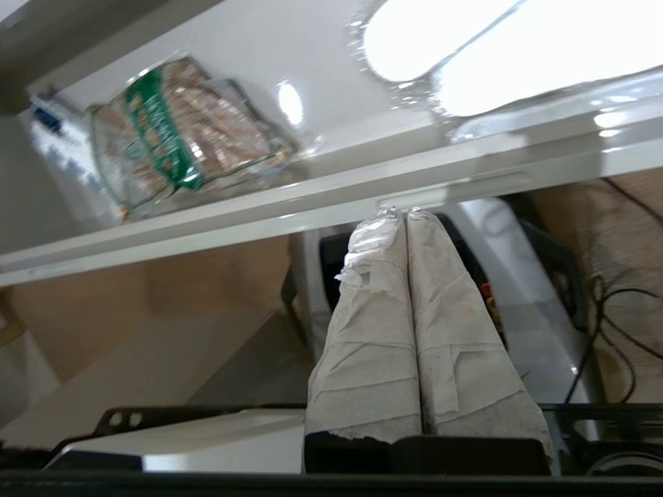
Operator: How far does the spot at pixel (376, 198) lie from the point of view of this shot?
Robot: Approximately 36.3cm.
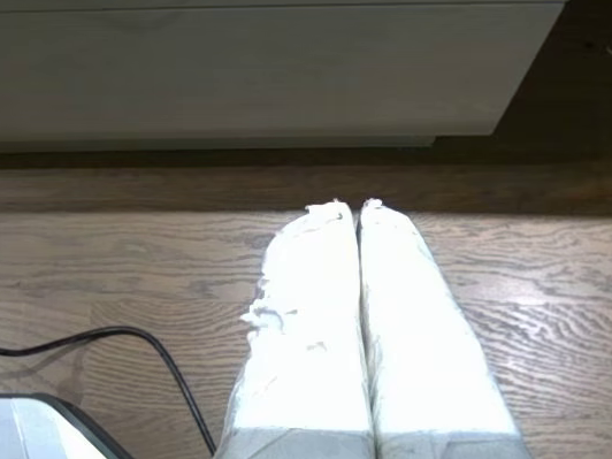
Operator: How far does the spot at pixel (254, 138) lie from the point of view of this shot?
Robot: Approximately 84.7cm.
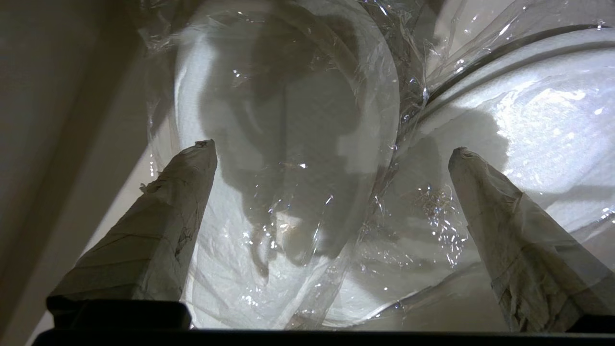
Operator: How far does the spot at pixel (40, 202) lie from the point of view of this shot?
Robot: Approximately 25.7cm.
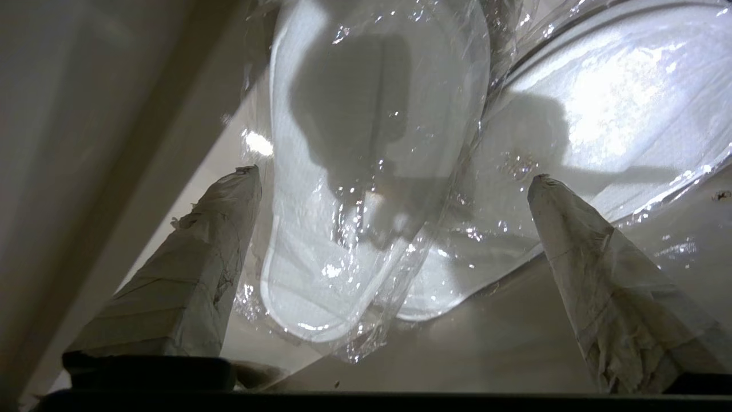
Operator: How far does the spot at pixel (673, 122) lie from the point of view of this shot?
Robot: Approximately 18.9cm.
